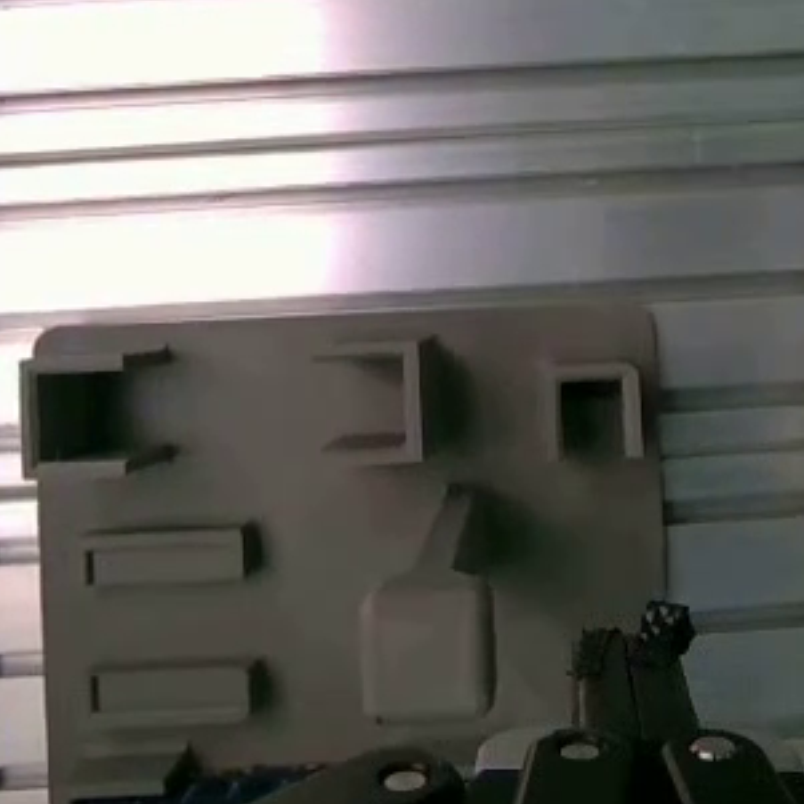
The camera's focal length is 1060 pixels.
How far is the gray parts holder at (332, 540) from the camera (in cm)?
36.9
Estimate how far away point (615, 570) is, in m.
0.372
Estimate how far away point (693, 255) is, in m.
0.382
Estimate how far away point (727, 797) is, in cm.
10.0
